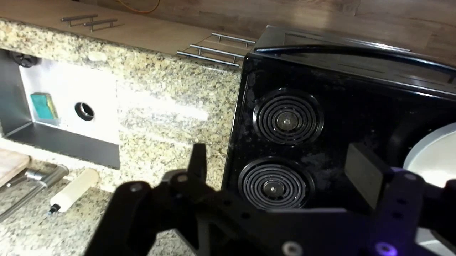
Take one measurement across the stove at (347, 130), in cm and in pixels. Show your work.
True size ≈ 47.5 cm
Endpoints: (235, 111), (415, 143)
Apparent size = √((415 - 235)² + (143 - 111)²) = 183 px
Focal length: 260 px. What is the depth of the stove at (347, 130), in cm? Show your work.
Distance from the camera = focal length · true size / apparent size = 260 · 47.5 / 183 = 67.5 cm
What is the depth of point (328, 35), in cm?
142.1
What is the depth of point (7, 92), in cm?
99.1
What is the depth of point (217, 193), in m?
0.10
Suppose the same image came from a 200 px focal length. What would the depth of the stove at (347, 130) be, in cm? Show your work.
Distance from the camera = focal length · true size / apparent size = 200 · 47.5 / 183 = 51.9 cm
